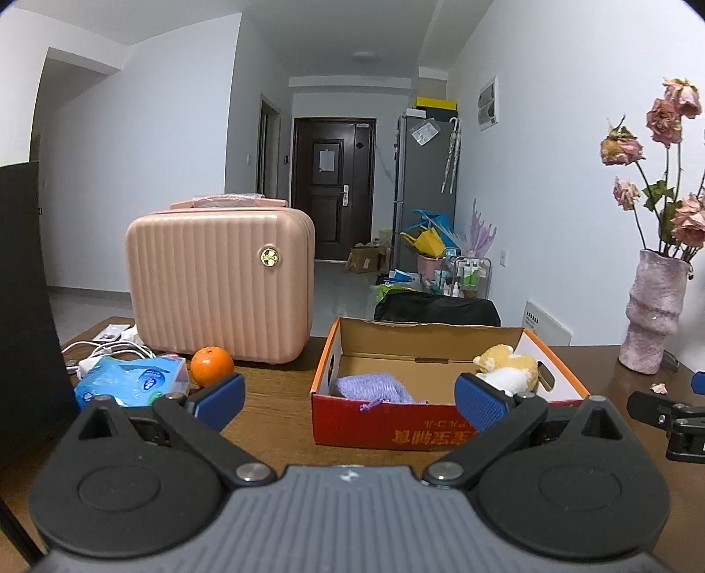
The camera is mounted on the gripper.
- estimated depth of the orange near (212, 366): 0.4 m
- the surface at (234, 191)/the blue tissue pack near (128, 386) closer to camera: The blue tissue pack near (128, 386)
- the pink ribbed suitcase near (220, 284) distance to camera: 0.5 m
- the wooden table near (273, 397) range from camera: 0.4 m
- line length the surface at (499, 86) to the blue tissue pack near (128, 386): 2.3 m
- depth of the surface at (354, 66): 3.5 m
